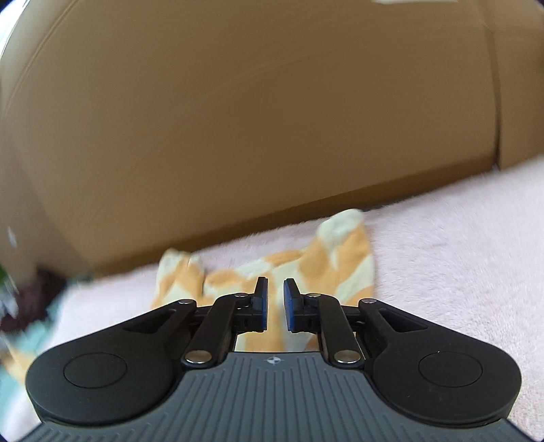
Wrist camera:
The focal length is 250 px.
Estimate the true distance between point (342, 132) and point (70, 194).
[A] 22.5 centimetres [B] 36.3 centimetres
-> [B]
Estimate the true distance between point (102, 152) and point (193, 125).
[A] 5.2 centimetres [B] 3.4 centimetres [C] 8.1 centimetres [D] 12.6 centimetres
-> [D]
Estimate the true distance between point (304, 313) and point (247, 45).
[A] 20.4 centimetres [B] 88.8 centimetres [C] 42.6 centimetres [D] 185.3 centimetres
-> [A]
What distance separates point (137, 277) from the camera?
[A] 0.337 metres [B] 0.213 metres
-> [A]
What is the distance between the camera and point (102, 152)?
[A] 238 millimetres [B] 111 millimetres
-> [A]
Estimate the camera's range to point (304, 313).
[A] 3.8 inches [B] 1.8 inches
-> [A]
